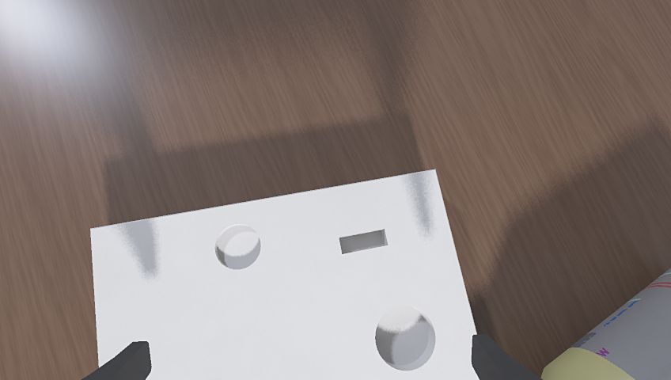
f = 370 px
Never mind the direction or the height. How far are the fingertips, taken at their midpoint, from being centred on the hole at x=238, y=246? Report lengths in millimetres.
47 millimeters
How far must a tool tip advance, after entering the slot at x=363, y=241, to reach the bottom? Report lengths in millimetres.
7 millimeters
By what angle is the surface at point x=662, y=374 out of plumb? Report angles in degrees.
54 deg
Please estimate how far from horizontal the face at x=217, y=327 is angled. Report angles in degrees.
0 deg
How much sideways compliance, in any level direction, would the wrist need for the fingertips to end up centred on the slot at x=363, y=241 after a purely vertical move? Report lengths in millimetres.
45 millimeters
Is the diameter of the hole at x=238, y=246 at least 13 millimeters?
Yes
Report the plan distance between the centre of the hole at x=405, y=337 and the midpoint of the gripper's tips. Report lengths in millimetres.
39 millimeters
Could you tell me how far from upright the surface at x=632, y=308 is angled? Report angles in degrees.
3 deg
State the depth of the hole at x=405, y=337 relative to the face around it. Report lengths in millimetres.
9 millimeters
